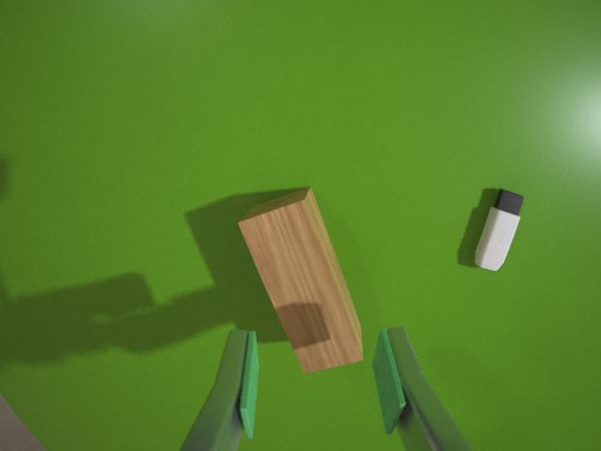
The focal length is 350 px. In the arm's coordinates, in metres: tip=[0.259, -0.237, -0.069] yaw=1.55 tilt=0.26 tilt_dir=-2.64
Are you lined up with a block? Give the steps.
Block: pixel (304, 280)
Spot straight below the gripper: (321, 312)
Error right in the image ≈ -0.008 m
Error up in the image ≈ 0.018 m
Image right, in the arm's axes = (cos(yaw), sin(yaw)) = (cos(1.55), sin(1.55)) = (0.021, 1.000)
Image up, in the arm's axes = (-sin(yaw), cos(yaw)) = (-1.000, 0.021)
Move = error right × image right + error up × image up = -0.008 × (0.021, 1.000) + 0.018 × (-1.000, 0.021) = (-0.018, -0.008) m
Goal = tip + move = (0.259, -0.237) + (-0.018, -0.008) = (0.241, -0.245) m
Distance to move = √((-0.018)² + (-0.008)²) = 0.01970 m
Lined up (within 0.02 m)? 0.01970 < 0.02, so yes
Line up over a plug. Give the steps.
Plug: pixel (499, 231)
Spot straight below the gripper: (321, 312)
Error right in the image ≈ 0.098 m
Error up in the image ≈ 0.038 m
Image right, in the arm's axes = (cos(yaw), sin(yaw)) = (cos(1.55), sin(1.55)) = (0.021, 1.000)
Image up, in the arm's axes = (-sin(yaw), cos(yaw)) = (-1.000, 0.021)
Move = error right × image right + error up × image up = 0.098 × (0.021, 1.000) + 0.038 × (-1.000, 0.021) = (-0.036, 0.099) m
Goal = tip + move = (0.259, -0.237) + (-0.036, 0.099) = (0.223, -0.138) m
Distance to move = √((-0.036)² + 0.099²) = 0.105 m
Lined up before moving (within 0.02 m)? 0.105 ≥ 0.02, so no
